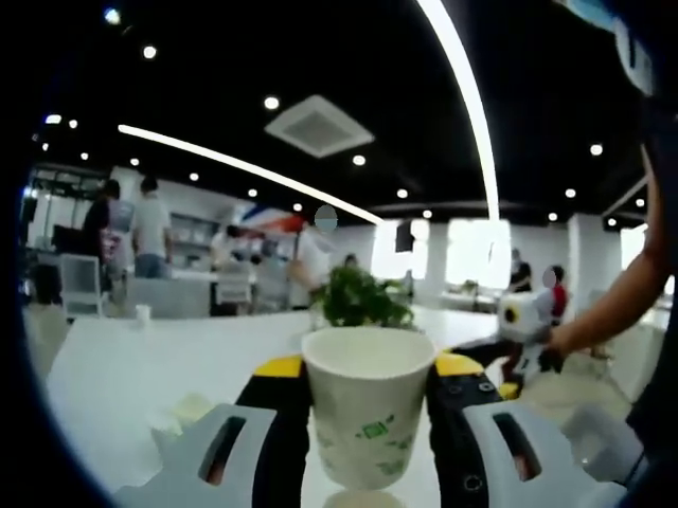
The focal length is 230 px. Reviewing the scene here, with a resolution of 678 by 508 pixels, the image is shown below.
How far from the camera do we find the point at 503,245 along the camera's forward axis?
15.613 ft

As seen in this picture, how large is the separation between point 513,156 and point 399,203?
3.076 meters

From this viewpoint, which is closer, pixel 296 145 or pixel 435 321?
pixel 435 321

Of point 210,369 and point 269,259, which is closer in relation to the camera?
point 210,369

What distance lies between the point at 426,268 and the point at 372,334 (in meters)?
5.918

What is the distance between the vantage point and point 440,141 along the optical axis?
268.2cm

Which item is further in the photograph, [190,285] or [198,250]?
[198,250]

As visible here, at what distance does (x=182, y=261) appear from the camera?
3.567 metres

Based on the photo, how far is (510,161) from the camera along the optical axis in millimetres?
2693

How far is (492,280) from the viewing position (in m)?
4.834

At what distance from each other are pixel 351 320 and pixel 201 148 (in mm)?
3399

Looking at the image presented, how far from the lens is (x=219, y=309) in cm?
255.3

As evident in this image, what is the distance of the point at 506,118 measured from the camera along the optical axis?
1846 mm

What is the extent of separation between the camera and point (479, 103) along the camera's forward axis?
1371mm

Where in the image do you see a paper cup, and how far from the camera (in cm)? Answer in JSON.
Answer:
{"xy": [369, 407], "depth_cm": 8.1}

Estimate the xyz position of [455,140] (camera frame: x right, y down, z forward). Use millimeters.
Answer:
(1267, -1638, 2576)

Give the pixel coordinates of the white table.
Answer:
(128,370)

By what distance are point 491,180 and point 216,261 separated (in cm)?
457.5

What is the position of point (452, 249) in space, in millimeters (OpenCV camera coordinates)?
(2329, -284, 5464)
